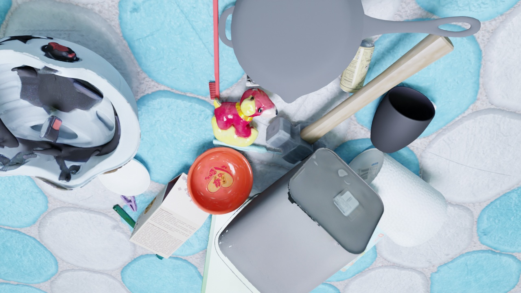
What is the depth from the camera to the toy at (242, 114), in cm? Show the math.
Edge pixels: (214, 113), (277, 113)
True span across the view ≈ 11.2 cm
Apparent span = 277 - 214 = 63 px
Focal length ≈ 370 px
Distance = focal length * true span / apparent span = 370 * 11.2 / 63 = 65.8 cm
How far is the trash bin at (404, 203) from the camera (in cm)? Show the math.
Edge pixels: (349, 163), (440, 228)
True span across the view ≈ 21.2 cm
Apparent span = sqrt((440 - 349)^2 + (228 - 163)^2) = 112 px
Distance = focal length * true span / apparent span = 370 * 21.2 / 112 = 70.0 cm
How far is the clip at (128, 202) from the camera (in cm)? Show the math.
Edge pixels: (121, 195), (135, 211)
True span across the view ≈ 4.8 cm
Apparent span = sqrt((135 - 121)^2 + (211 - 195)^2) = 21 px
Distance = focal length * true span / apparent span = 370 * 4.8 / 21 = 84.6 cm
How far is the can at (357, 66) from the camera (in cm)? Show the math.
Edge pixels: (365, 39), (348, 92)
True span across the view ≈ 9.0 cm
Apparent span = sqrt((365 - 348)^2 + (92 - 39)^2) = 56 px
Distance = focal length * true span / apparent span = 370 * 9.0 / 56 = 59.5 cm
